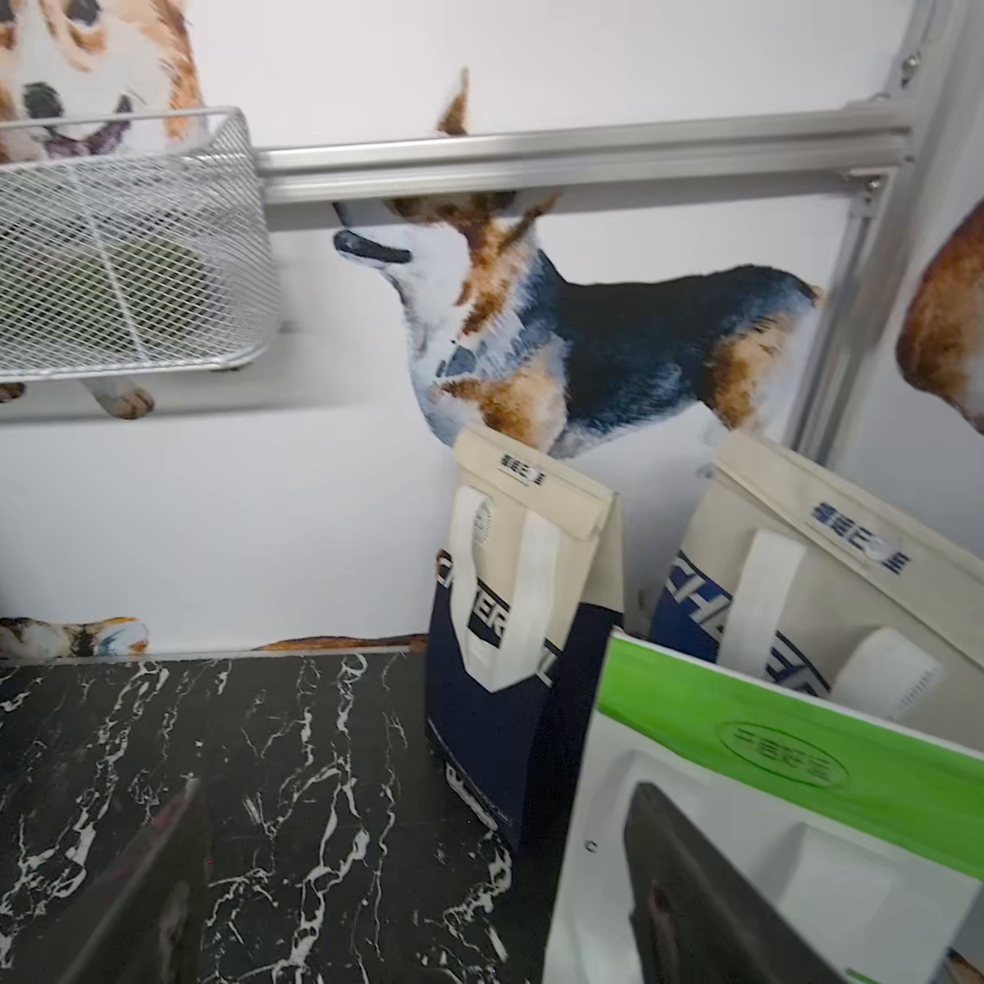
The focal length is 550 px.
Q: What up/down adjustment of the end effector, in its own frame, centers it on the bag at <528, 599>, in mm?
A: The up/down move of the end effector in its own frame that lines it up with the bag at <528, 599> is 109 mm down.
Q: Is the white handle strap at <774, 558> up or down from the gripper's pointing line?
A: In the gripper's own frame, pointing straight at the white handle strap at <774, 558> requires the gripper to move down.
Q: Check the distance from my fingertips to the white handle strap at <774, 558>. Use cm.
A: 30.5 cm in a straight line.
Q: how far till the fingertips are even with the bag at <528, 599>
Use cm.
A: Looks like 20.7 cm.
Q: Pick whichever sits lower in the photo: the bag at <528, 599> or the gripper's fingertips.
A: In the photo, the gripper's fingertips appear lower than the bag at <528, 599>.
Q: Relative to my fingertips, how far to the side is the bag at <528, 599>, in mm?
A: Roughly 62 mm to the right for the bag at <528, 599>.
